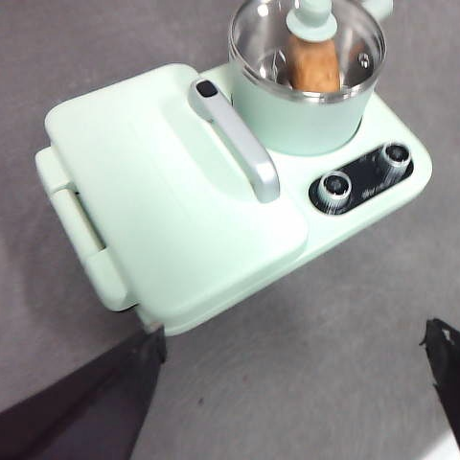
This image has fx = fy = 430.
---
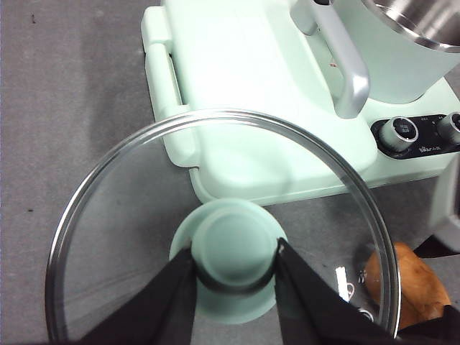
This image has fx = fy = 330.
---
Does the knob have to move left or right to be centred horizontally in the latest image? left
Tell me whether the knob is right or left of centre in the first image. right
